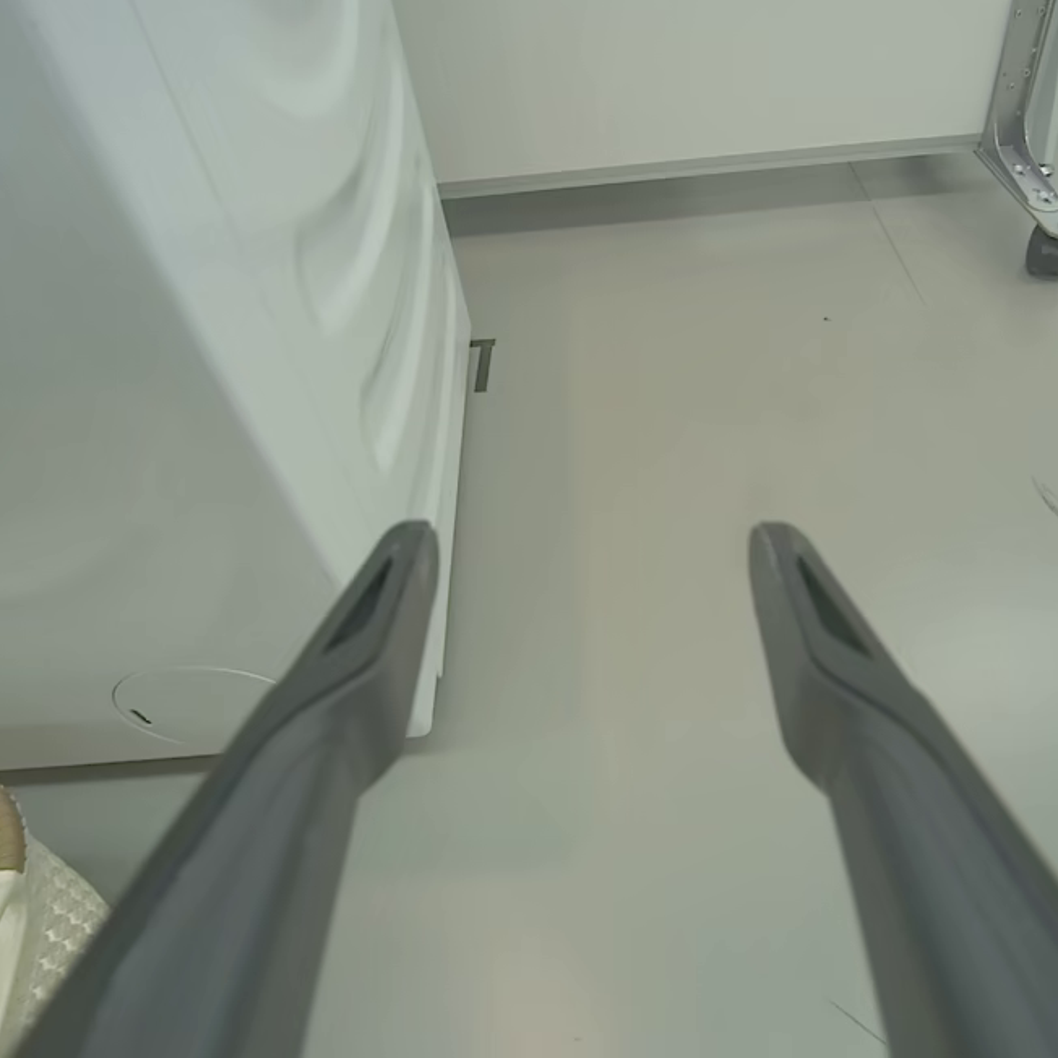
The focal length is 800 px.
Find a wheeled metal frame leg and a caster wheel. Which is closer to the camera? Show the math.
Wheeled metal frame leg: at (1005, 143), depth ≈ 88.8 cm
Caster wheel: at (1055, 252), depth ≈ 79.7 cm
Comparison: 79.7 < 88.8
Answer: caster wheel
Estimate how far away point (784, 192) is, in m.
0.989
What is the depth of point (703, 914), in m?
0.472
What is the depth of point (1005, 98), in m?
0.854
